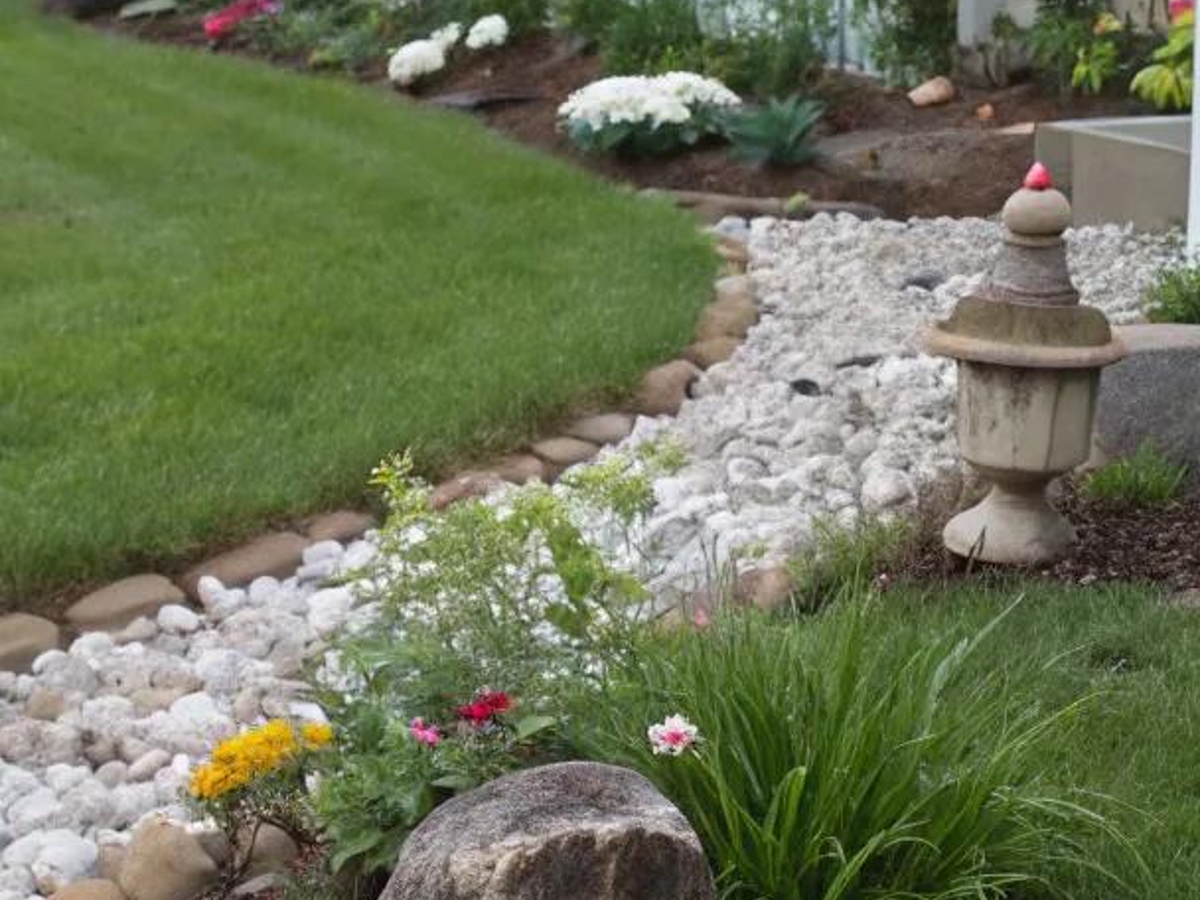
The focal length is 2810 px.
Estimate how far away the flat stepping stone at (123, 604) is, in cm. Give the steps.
Edges: (67, 626), (178, 584)
Physical span ≈ 20.8 cm
Apparent span = sqrt((178 - 67)^2 + (626 - 584)^2) = 119 px
Distance from the camera = focal length * physical span / apparent span = 2810 * 20.8 / 119 = 491.2 cm
